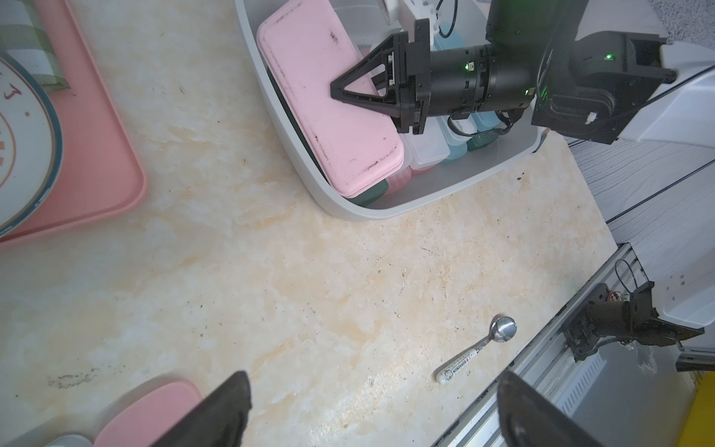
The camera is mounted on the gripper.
Let me check the distance from point (338, 76) to point (617, 102).
1) 109.1 centimeters
2) 51.7 centimeters
3) 11.6 centimeters
4) 24.5 centimeters
4)

Quick one: point (570, 373) or point (287, 79), which is farther out from the camera?
1) point (570, 373)
2) point (287, 79)
1)

Camera-to-point (69, 53) range?
1) 12.4 centimeters
2) 26.7 centimeters
2)

Point (617, 102) further away than point (338, 76)?
1) No
2) Yes
1)

Please report the distance between the lens and point (301, 329).
1) 29.6 centimeters
2) 45.3 centimeters
3) 69.3 centimeters
1)

How far away does point (411, 118) sit from the point where this was shot?
1) 38.7 centimeters
2) 16.4 centimeters
3) 59.4 centimeters
4) 25.2 centimeters
4)

